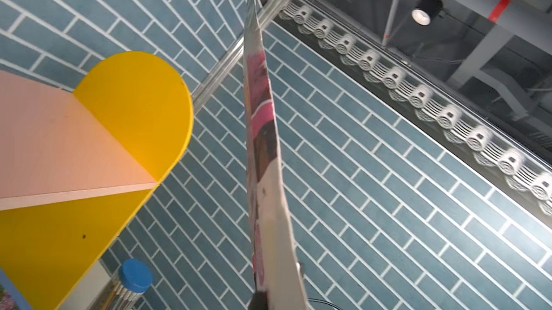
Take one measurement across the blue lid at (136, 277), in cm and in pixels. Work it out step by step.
True span ≈ 6.6 cm
Endpoints: (121, 266), (149, 286)
Apparent span = √((149 − 121)² + (286 − 266)²) = 34 px
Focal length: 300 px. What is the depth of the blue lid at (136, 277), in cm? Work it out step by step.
Distance from the camera = focal length × true span / apparent span = 300 × 6.6 / 34 = 58.2 cm
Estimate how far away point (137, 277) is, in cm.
57.5
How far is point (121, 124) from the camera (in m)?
0.456
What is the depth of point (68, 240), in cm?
44.8
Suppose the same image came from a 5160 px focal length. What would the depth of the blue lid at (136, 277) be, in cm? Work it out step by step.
Distance from the camera = focal length × true span / apparent span = 5160 × 6.6 / 34 = 1001.6 cm
